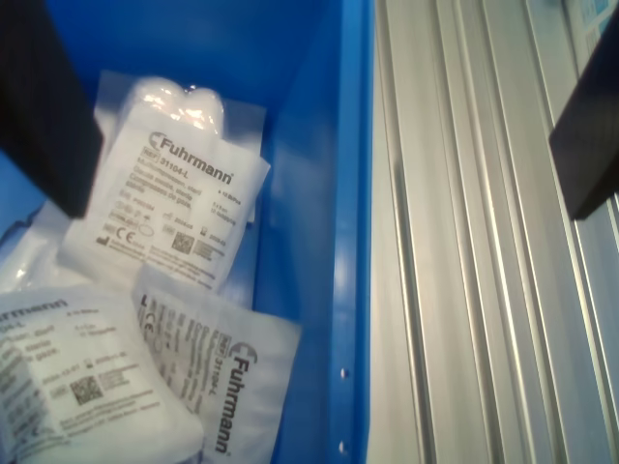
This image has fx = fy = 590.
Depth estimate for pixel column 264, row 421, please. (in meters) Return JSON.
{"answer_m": 0.203}
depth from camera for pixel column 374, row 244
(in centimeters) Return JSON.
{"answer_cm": 33.2}
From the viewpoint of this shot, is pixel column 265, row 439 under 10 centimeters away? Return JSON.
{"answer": false}
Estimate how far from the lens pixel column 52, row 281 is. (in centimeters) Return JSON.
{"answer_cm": 24.0}
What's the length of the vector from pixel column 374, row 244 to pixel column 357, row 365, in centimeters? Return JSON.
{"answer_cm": 16.3}
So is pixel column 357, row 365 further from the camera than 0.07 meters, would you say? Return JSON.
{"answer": true}
